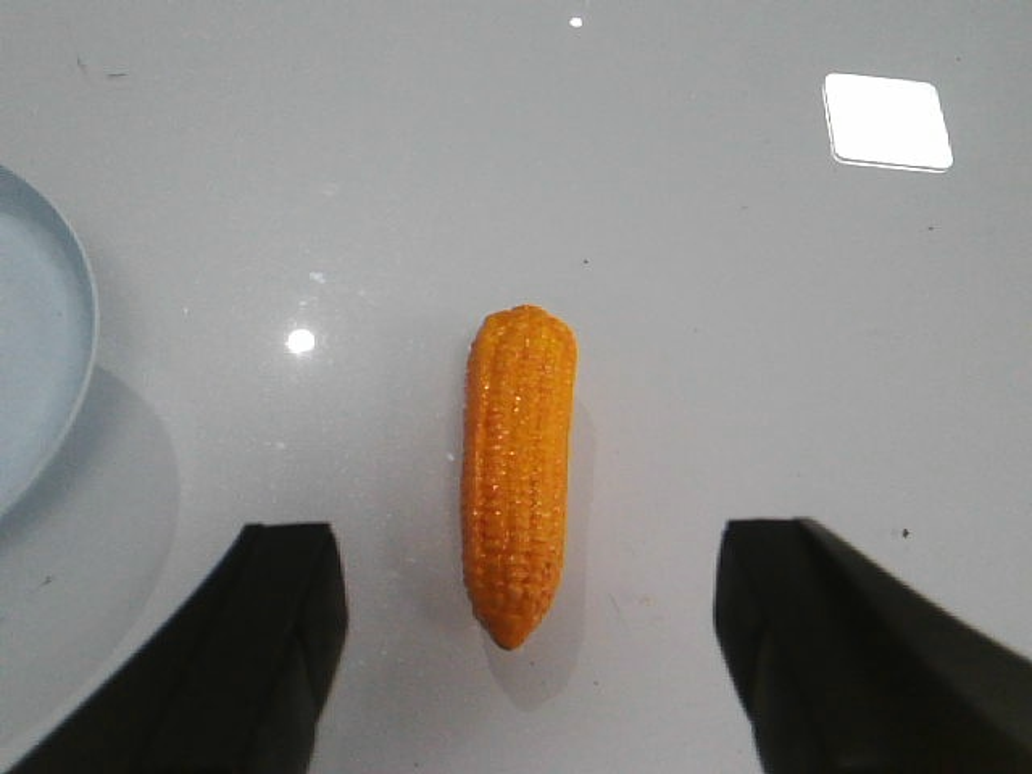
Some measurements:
Question: Looking at the corn, how wide is it? A rough figure will do.
Answer: Roughly 4 cm.

Question: Let me know the length of the corn. A rough figure will do.
Answer: Estimated 13 cm.

